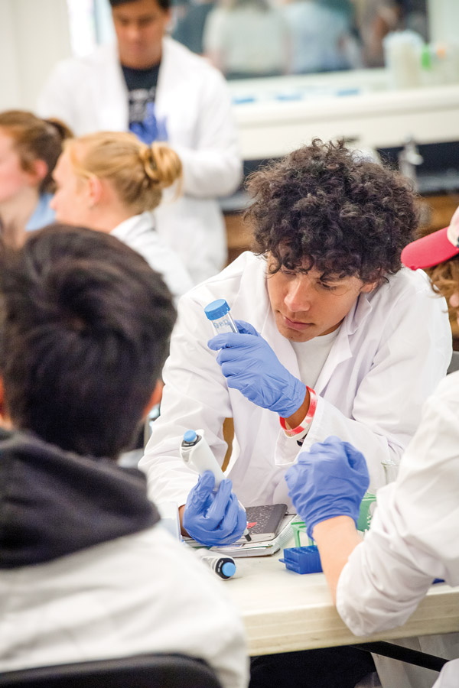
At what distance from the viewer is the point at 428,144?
8648 mm

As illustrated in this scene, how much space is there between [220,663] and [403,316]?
178 cm

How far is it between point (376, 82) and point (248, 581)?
725cm

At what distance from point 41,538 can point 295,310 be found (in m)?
1.70

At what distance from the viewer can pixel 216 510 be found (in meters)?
2.33

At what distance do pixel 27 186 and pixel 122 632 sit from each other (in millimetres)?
4414

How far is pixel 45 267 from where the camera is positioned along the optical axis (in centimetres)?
141

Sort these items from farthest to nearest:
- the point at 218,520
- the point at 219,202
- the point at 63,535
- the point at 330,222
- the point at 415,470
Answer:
the point at 219,202
the point at 330,222
the point at 218,520
the point at 415,470
the point at 63,535

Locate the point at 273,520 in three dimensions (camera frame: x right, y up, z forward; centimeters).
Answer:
(7, -29, 251)

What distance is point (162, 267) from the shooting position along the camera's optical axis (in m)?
4.46

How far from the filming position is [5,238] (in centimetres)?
154

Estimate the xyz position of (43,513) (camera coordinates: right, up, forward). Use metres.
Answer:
(-0.16, -0.14, 1.28)

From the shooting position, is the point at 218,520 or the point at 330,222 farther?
the point at 330,222

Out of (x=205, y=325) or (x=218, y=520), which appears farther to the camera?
(x=205, y=325)

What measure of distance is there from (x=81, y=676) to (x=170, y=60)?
560cm

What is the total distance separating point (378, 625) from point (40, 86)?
733 cm

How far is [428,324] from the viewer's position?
10.1 ft

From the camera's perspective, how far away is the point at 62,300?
1.39m

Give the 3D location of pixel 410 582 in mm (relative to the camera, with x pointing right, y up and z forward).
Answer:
(215, -283, 1787)

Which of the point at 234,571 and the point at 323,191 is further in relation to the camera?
the point at 323,191

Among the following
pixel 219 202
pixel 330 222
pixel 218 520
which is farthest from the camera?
pixel 219 202

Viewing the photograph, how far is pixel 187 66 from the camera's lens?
263 inches

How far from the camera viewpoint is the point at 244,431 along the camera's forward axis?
315 centimetres
